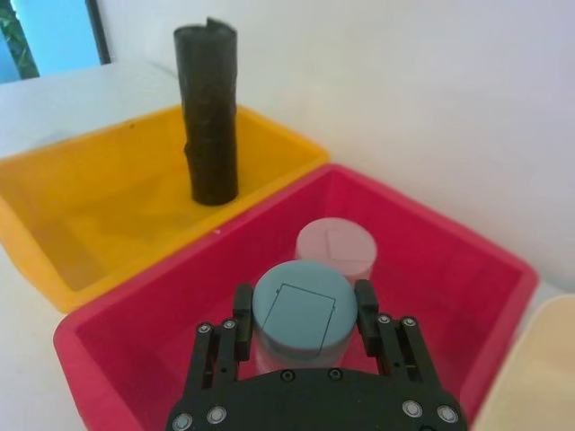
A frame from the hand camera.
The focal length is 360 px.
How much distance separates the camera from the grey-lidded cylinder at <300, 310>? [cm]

15.6

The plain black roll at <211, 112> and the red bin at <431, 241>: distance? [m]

0.203

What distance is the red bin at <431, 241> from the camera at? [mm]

271

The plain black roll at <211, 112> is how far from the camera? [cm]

29.1

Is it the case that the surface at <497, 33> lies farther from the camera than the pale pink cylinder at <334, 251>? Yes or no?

yes

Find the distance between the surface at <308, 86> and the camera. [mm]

416

